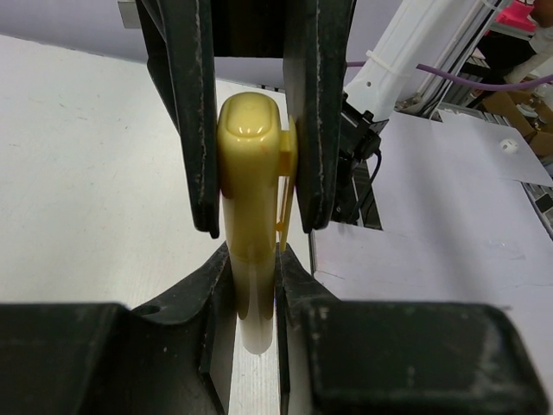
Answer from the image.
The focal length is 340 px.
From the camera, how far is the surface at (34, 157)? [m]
0.472
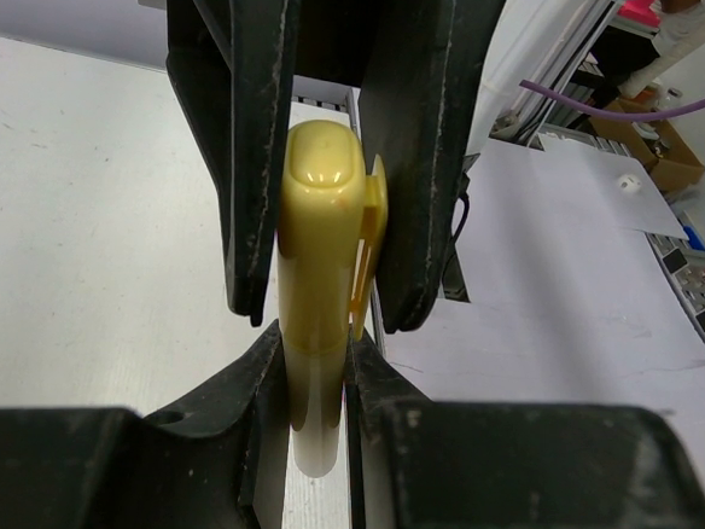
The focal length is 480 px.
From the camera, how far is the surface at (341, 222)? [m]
0.082
